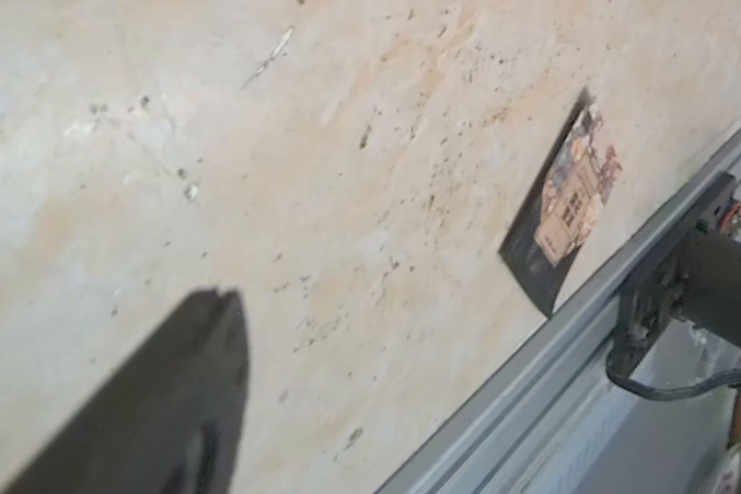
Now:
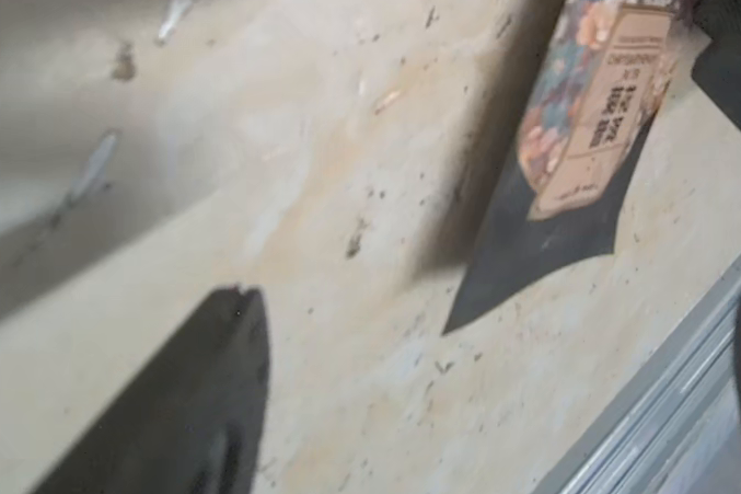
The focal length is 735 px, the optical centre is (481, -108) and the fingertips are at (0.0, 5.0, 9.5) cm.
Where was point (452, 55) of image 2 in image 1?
[417, 40]
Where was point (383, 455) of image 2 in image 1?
[358, 313]
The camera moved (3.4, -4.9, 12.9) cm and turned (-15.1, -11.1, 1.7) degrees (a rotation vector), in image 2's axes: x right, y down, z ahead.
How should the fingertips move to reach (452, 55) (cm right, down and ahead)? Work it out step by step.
Match in image 1: (417, 40)
Lens distortion: small
Without the rotation = (417, 40) rotated by (15.1, 11.1, -1.7) degrees = (562, -156)
Shift in y = -156 - 55 = -211 px
Pixels from centre = -156 - (-108) = -48 px
Depth = (focal length * move down - pixels from centre * move ahead) / shift = (735 * (-4.9) - (-48) * 12.9) / (-211) = (-3601.5 - (-619.2)) / (-211) = -2982.3 / (-211) = 14.1 cm
Right of the camera ~ -0.6 cm
Down from the camera ~ 2.9 cm
Offset = (right, down, depth) - fingertips = (-0.6, 2.9, 14.1) - (0.0, 5.0, 9.5) = (-0.6, -2.1, 4.6) cm
Between the fingers? no
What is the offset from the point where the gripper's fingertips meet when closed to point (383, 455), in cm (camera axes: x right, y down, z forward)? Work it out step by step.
Match in image 1: (358, 313)
Lens distortion: small
Without the rotation = (358, 313) rotated by (15.1, 11.1, -1.7) degrees = (516, 82)
Shift in y = 82 - 455 = -373 px
Pixels from centre = 82 - (-108) = 190 px
Depth = (focal length * move down - pixels from centre * move ahead) / shift = (735 * (-4.9) - 190 * 12.9) / (-373) = (-3601.5 - 2451) / (-373) = -6052.5 / (-373) = 16.2 cm
Right of the camera ~ -2.2 cm
Down from the camera ~ 11.6 cm
Offset = (right, down, depth) - fingertips = (-2.2, 11.6, 16.2) - (0.0, 5.0, 9.5) = (-2.2, 6.6, 6.7) cm
Between the fingers? no
